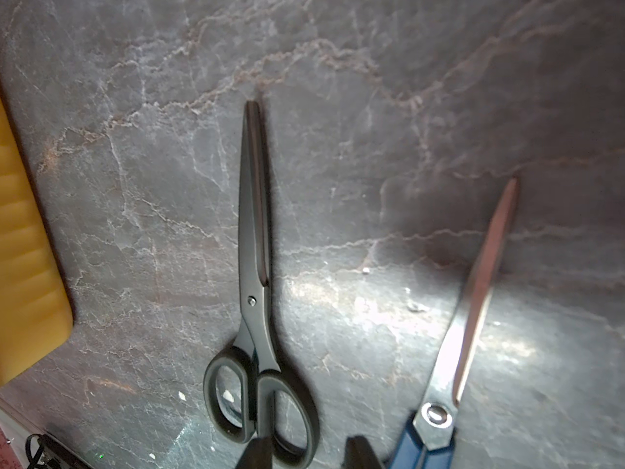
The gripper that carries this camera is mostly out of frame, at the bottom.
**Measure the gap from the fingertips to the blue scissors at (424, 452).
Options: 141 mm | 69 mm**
69 mm

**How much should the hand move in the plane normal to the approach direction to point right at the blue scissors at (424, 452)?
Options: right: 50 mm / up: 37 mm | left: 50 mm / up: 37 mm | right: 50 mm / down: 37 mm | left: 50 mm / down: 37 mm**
right: 50 mm / down: 37 mm

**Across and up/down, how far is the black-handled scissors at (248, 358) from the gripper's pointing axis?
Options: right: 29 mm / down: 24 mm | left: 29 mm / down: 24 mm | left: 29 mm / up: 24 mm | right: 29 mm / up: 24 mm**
left: 29 mm / down: 24 mm

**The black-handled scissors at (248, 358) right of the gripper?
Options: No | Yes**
No

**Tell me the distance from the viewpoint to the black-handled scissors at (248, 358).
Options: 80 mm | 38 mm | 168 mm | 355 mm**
168 mm

